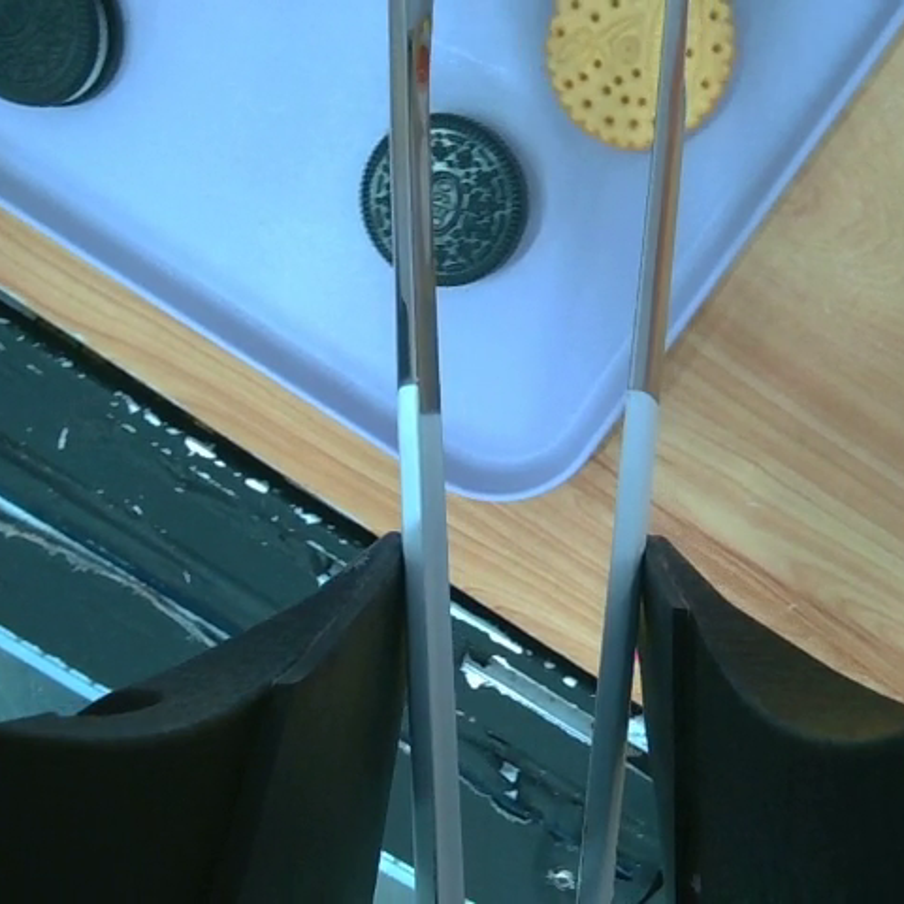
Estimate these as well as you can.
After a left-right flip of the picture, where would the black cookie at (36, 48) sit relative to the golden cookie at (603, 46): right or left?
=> right
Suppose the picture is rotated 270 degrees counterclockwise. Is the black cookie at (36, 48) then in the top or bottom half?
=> top
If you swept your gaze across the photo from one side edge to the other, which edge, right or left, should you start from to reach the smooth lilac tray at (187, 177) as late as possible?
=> right
